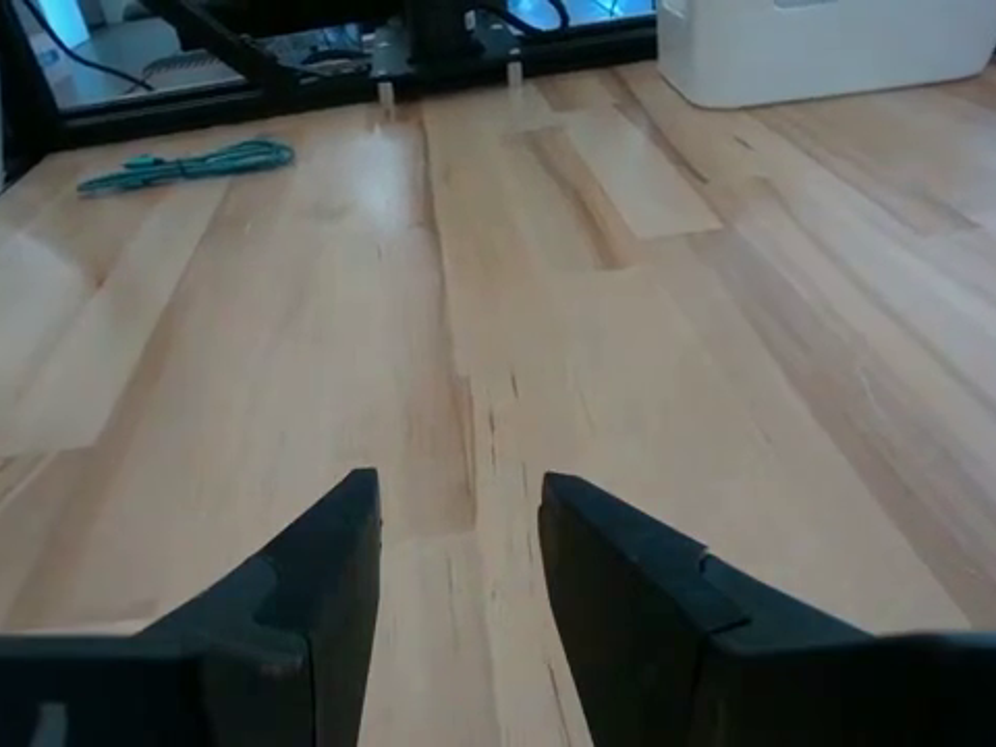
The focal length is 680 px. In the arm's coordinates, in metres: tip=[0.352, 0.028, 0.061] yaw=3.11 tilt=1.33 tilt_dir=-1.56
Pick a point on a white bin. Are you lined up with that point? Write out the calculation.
White bin: at (752, 52)
Where the gripper would land, going straight down: (496, 733)
Gap right in the image ≈ 0.200 m
Gap up in the image ≈ 0.375 m
Image right, in the arm's axes = (cos(yaw), sin(yaw)) = (cos(3.11), sin(3.11)) = (-1.000, 0.032)
Image up, in the arm's axes = (-sin(yaw), cos(yaw)) = (-0.032, -1.000)
Move = gap right × image right + gap up × image up = 0.200 × (-1.000, 0.032) + 0.375 × (-0.032, -1.000) = (-0.212, -0.369) m
Target = tip + move = (0.352, 0.028) + (-0.212, -0.369) = (0.140, -0.341) m
Distance to move = √((-0.212)² + (-0.369)²) = 0.426 m
Lined up (within 0.02 m)? 0.426 ≥ 0.02, so no
